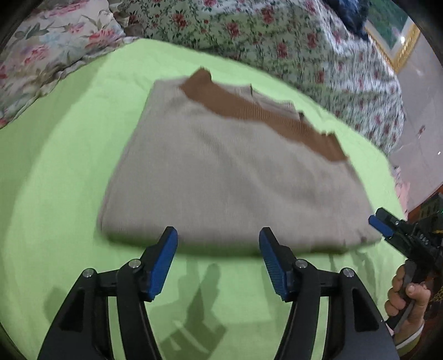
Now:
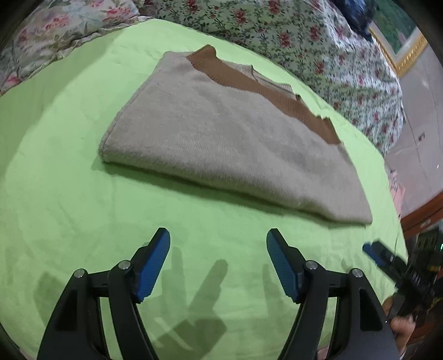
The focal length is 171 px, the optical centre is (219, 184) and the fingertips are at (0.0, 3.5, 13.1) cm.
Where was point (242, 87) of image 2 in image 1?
[242, 116]
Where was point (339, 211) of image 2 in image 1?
[350, 240]
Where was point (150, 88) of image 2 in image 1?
[143, 134]
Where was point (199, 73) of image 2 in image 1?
[194, 105]
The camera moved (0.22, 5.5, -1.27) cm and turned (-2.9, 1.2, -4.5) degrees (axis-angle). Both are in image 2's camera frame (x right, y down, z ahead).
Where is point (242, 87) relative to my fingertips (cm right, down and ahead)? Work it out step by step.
In image 1: (242, 116)
Lens distortion: too large to triangulate
Depth by eye ≈ 27.5 cm
Right of the camera ≈ 4.1 cm
Down from the camera ≈ -17.6 cm
From the fingertips = (right, down, depth) - fingertips = (4.1, -17.6, 27.5) - (0.0, 3.5, 13.1) = (4.1, -21.1, 14.4) cm
If I closed now, would that point be between the fingertips? no
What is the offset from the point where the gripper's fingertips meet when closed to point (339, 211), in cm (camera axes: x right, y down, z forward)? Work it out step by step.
In image 1: (350, 240)
Lens distortion: too large to triangulate
Depth by eye ≈ 25.7 cm
Right of the camera ≈ 22.2 cm
Down from the camera ≈ 5.0 cm
From the fingertips = (right, down, depth) - fingertips = (22.2, 5.0, 25.7) - (0.0, 3.5, 13.1) = (22.2, 1.5, 12.6) cm
If I closed now, would that point be between the fingertips? no
